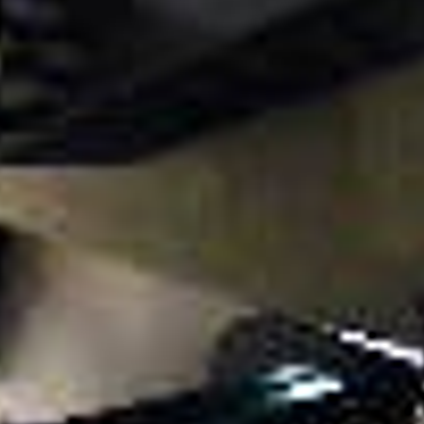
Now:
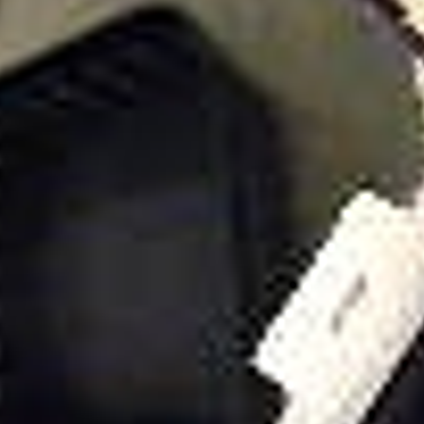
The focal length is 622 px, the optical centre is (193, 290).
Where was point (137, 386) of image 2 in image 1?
[254, 76]
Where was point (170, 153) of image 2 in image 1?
out of view
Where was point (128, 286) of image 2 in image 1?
out of view
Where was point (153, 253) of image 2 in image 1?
out of view
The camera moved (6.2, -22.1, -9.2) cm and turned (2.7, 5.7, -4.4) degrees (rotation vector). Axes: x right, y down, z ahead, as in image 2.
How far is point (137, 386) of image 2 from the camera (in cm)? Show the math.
Same point in image 1: (254, 76)
Lens distortion: too large to triangulate
Estimated depth ≈ 55.0 cm
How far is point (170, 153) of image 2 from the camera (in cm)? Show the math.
Same point in image 1: out of view, so can't triangulate
Estimated depth ≈ 54.8 cm
